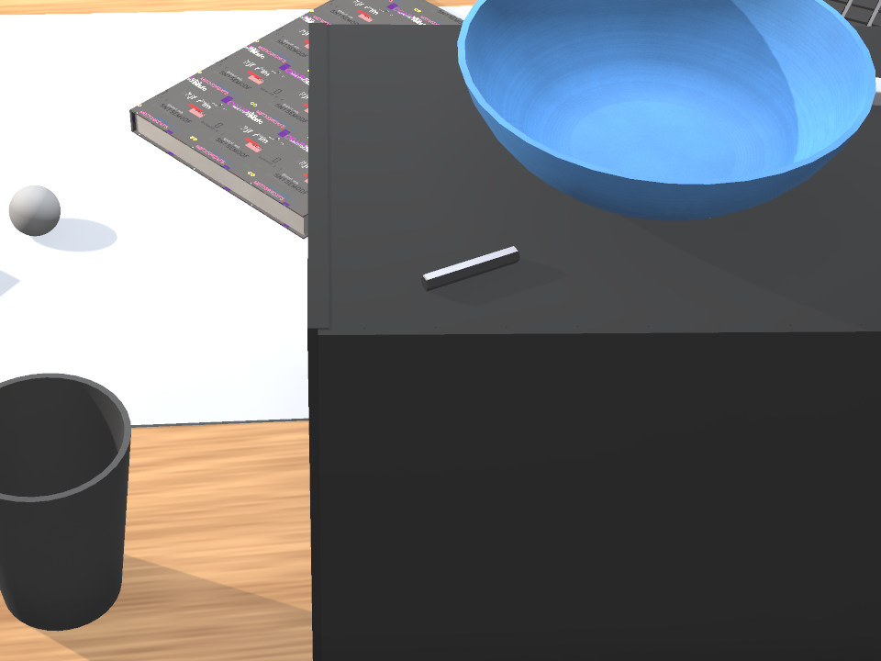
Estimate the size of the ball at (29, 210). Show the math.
True size ≈ 2.9 cm
Opposite edges: (8, 210), (60, 210)
Size in pixels = 60 - 8 = 52 px
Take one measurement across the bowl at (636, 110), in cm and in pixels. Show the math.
True size ≈ 15.8 cm
Opposite edges: (478, 110), (869, 110)
Size in pixels = 869 - 478 = 391 px
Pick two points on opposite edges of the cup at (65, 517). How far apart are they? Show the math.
True size ≈ 12.2 cm
Opposite edges: (65, 374), (65, 629)
Size in pixels = 629 - 374 = 255 px
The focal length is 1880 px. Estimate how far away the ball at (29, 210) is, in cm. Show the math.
Depth = focal length * true size / size in pixels = 1880 * 2.9 / 52 = 104.8 cm
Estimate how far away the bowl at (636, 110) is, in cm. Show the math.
Depth = focal length * true size / size in pixels = 1880 * 15.8 / 391 = 76.0 cm
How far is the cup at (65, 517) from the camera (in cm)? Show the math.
Depth = focal length * true size / size in pixels = 1880 * 12.2 / 255 = 89.9 cm
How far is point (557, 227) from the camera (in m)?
0.78
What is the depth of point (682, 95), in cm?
84.4
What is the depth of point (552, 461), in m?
0.78
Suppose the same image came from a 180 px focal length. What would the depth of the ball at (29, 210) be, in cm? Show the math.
Depth = focal length * true size / size in pixels = 180 * 2.9 / 52 = 10.0 cm
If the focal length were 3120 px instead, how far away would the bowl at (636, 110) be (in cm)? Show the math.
Depth = focal length * true size / size in pixels = 3120 * 15.8 / 391 = 126.1 cm
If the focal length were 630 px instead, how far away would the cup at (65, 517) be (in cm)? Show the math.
Depth = focal length * true size / size in pixels = 630 * 12.2 / 255 = 30.1 cm
